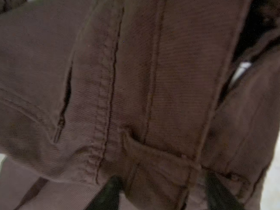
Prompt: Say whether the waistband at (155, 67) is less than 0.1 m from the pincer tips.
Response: Yes

